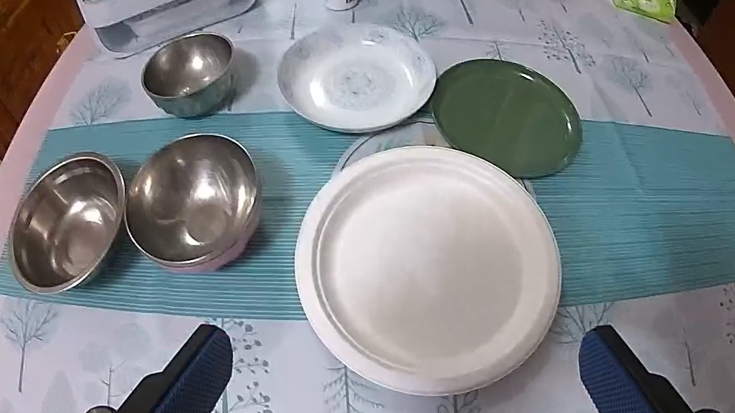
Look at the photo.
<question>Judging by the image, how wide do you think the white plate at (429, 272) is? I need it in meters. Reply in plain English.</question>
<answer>Edge to edge, the white plate at (429, 272) spans 0.229 meters.</answer>
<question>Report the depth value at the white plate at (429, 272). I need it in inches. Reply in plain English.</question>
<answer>Looking through the camera, the white plate at (429, 272) is about 14.5 inches away.</answer>
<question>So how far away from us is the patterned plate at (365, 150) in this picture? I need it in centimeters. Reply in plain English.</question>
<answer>The patterned plate at (365, 150) is at a depth of 43.0 centimeters.</answer>
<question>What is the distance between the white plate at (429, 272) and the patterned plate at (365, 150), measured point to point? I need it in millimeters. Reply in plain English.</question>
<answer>A straight line from the white plate at (429, 272) to the patterned plate at (365, 150) would be 145 millimeters long.</answer>
